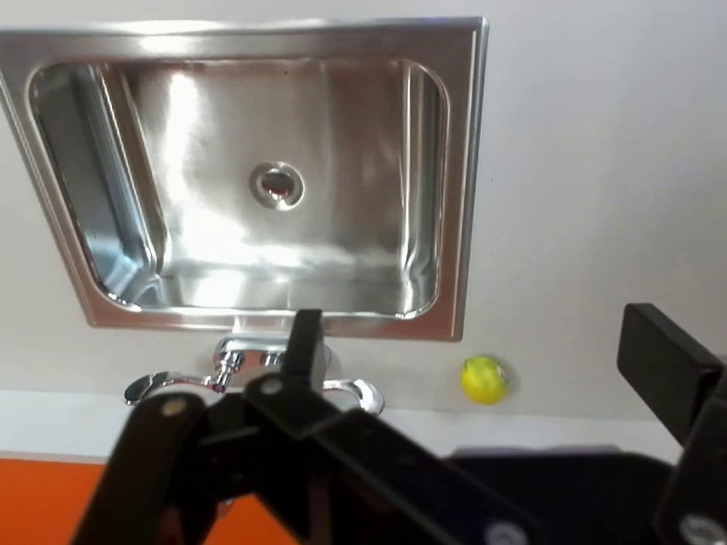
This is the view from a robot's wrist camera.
Input: What depth would a depth sensor at the camera report for pixel <559, 477>? Answer in centimeters. Tell me briefly.
Output: I'd estimate 8.8 cm.
Input: What depth would a depth sensor at the camera report for the steel sink at <472, 189>? Answer in centimeters. Tell me briefly.
Output: Roughly 56.8 cm from the viewpoint.
Input: Verify: the yellow-green ball at <484, 381> has smaller depth from the camera than pixel <588, 463>. Reply YES or NO.
Output: NO
Input: camera to pixel <535, 275> longer than camera to pixel <659, 88>? Reply YES or NO.
Output: YES
Input: Distance from the yellow-green ball at <484, 381> to the steel sink at <472, 189>? Answer in centimeters. Tell me briefly.
Output: 23.5 cm or so.
Input: Farther one, pixel <13, 324> or pixel <575, 161>? Tell me briefly.
Output: That's pixel <13, 324>.
Input: If you stretched a string from pixel <559, 477> straight to pixel <588, 463>, how long would it be? Answer in centimeters. Tell me briefly.
Output: Estimated: 0.6 cm.
